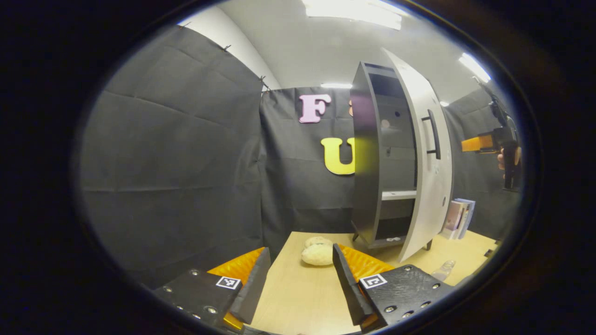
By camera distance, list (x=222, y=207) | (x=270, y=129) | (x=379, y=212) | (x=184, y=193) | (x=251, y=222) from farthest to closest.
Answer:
(x=270, y=129), (x=251, y=222), (x=222, y=207), (x=184, y=193), (x=379, y=212)

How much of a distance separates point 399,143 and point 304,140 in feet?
2.449

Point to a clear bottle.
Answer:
(443, 269)

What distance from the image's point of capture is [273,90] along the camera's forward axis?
1.390 metres

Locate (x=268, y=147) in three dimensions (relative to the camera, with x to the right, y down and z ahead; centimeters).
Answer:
(-24.1, -20.8, 121.0)

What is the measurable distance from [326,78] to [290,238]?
3.391 m

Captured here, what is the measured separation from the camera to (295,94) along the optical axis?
53.67 inches

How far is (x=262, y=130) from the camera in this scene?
1.247 m

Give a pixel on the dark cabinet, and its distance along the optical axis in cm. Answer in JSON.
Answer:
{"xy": [365, 153], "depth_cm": 62.9}

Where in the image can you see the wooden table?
[298,293]

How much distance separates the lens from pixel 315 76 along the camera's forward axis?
2.636m

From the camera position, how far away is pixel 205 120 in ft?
2.260

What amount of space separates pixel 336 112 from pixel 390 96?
60.6cm

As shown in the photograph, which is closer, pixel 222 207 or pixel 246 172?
pixel 222 207

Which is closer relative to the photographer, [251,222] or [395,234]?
[395,234]

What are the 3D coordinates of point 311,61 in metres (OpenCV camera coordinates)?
(0.262, -2.332, 2.116)

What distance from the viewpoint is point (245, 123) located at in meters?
1.078

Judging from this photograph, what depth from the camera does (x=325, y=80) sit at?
2770mm

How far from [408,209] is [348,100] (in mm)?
1224

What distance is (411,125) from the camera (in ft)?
2.316
